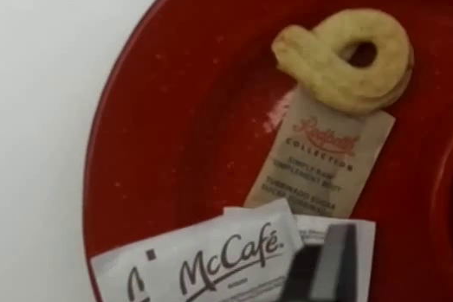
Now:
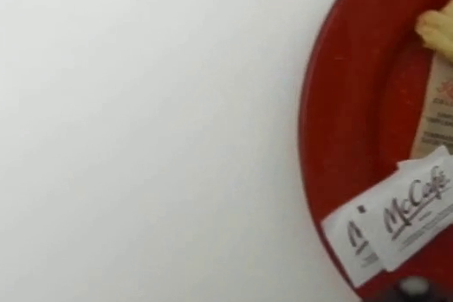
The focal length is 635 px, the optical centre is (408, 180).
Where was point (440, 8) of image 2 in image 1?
[310, 26]
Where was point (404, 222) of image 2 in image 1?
[205, 285]
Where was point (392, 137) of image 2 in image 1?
[224, 174]
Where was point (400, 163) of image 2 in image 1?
[226, 209]
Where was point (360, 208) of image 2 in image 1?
[149, 254]
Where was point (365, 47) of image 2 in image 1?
[201, 52]
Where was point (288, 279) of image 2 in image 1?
out of view
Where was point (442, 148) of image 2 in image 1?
[282, 201]
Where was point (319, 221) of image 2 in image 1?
[91, 258]
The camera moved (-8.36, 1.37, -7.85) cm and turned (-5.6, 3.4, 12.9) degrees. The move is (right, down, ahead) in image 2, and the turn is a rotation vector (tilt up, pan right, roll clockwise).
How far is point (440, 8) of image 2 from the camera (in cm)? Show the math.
Same point in image 1: (310, 26)
Lens distortion: small
Corrected for the turn = (310, 26) rotated by (5.6, -3.4, -12.9) degrees = (228, -12)
Disparity in x = 228 - 440 = -212 px
Pixels from centre = 228 - 408 = -180 px
Depth = (focal length × move right - pixels from centre × move ahead) / disparity = (635 × (-8.36) - (-180) × (-7.85)) / (-212) = (-5308.6 - 1413) / (-212) = -6721.6 / (-212) = 31.7 cm
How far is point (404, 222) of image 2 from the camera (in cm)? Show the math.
Same point in image 1: (205, 285)
Lens distortion: small
Corrected for the turn = (205, 285) rotated by (5.6, -3.4, -12.9) degrees = (188, 271)
Disparity in x = 188 - 404 = -216 px
Pixels from centre = 188 - 408 = -220 px
Depth = (focal length × move right - pixels from centre × move ahead) / disparity = (635 × (-8.36) - (-220) × (-7.85)) / (-216) = (-5308.6 - 1727) / (-216) = -7035.6 / (-216) = 32.6 cm
